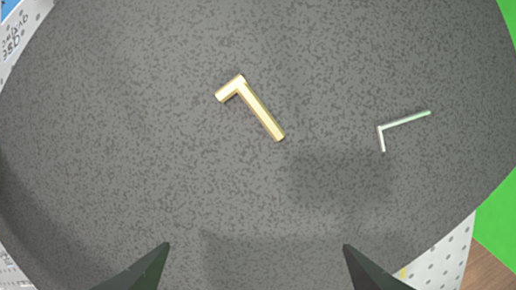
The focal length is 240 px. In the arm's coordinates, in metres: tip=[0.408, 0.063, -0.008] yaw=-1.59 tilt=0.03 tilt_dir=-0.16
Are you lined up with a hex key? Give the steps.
Hex key: at (252, 104)
Where the gripper would land: (256, 213)
Offset right in the picture ≈ -0.003 m
Offset up in the picture ≈ 0.068 m
Picture right, in the arm's axes = (cos(yaw), sin(yaw)) = (cos(-1.59), sin(-1.59)) = (-0.019, -1.000)
Picture up, in the arm's axes = (-sin(yaw), cos(yaw)) = (1.000, -0.019)
Move = offset right × picture right + offset up × picture up = -0.003 × (-0.019, -1.000) + 0.068 × (1.000, -0.019) = (0.068, 0.002) m
Goal = tip + move = (0.408, 0.063) + (0.068, 0.002) = (0.476, 0.065) m
Distance to move = √(0.068² + 0.002²) = 0.068 m
Lined up (within 0.02 m)? 0.068 ≥ 0.02, so no
